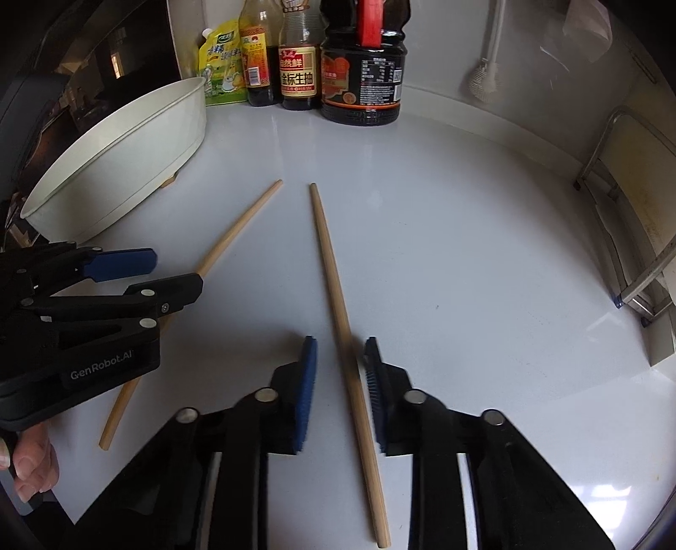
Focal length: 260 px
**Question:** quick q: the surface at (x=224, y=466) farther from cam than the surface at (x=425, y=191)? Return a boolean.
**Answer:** False

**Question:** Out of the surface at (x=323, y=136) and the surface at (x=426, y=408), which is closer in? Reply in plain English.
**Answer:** Of the surface at (x=323, y=136) and the surface at (x=426, y=408), the shallower in depth is the surface at (x=426, y=408).

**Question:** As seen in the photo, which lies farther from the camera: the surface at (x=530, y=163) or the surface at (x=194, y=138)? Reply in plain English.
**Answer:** Of the surface at (x=530, y=163) and the surface at (x=194, y=138), the more remote from the camera is the surface at (x=530, y=163).

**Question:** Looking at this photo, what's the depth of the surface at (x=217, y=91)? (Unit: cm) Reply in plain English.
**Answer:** The surface at (x=217, y=91) lies at roughly 32.5 cm from the camera.

